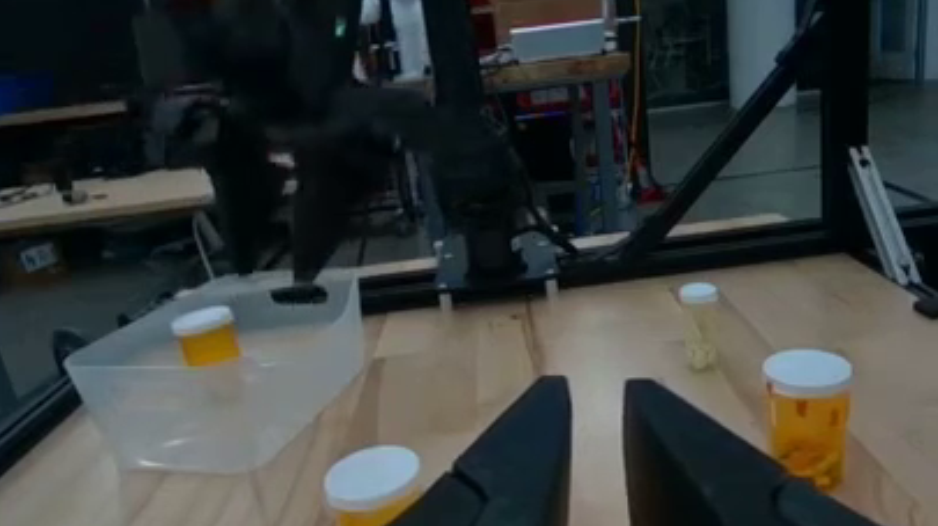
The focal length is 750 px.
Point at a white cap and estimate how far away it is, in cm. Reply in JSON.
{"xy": [374, 478], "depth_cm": 34.7}
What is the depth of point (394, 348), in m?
0.67
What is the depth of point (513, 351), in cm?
63.7
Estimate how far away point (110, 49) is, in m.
4.54
